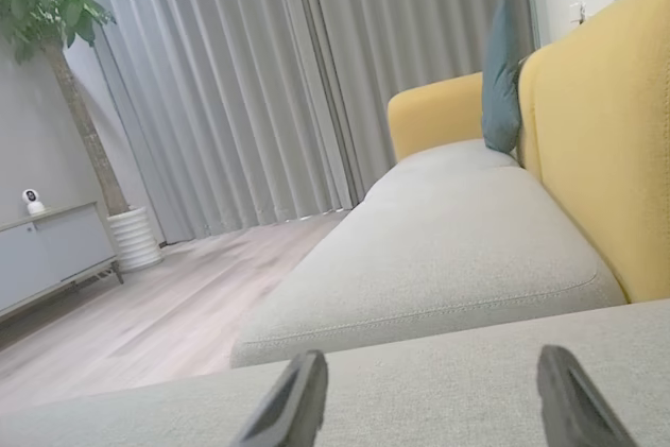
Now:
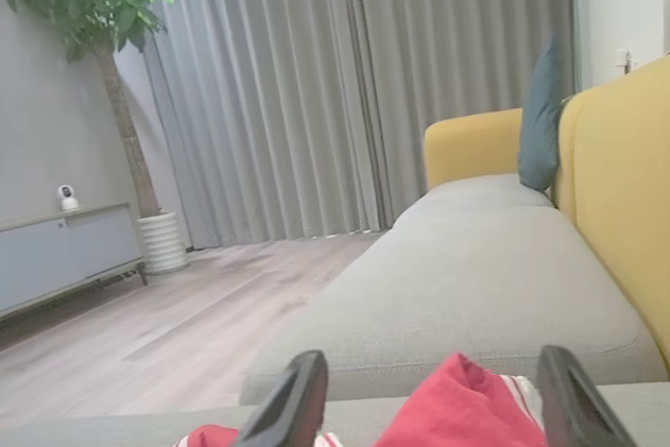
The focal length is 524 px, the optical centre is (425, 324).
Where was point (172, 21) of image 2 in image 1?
[120, 12]
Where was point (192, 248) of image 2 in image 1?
[165, 243]
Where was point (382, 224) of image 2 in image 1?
[354, 201]
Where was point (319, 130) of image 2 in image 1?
[281, 111]
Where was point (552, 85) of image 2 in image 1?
[509, 45]
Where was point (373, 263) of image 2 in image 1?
[346, 234]
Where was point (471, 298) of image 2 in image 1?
[441, 254]
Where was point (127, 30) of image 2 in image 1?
[75, 24]
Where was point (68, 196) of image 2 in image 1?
[33, 200]
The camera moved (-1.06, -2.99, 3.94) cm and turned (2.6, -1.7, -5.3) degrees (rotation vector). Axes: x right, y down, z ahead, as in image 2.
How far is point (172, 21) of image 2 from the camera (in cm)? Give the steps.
Match in image 1: (120, 12)
Lens distortion: too large to triangulate
Depth by eye ≈ 360.4 cm
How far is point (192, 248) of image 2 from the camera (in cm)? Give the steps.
Match in image 1: (165, 243)
Lens distortion: small
Without the rotation = (165, 243) rotated by (-2.6, 1.7, 5.3) degrees = (193, 246)
Disparity in y = 246 − 248 = -2 px, too small to triangulate
Depth by eye ≈ 413.4 cm
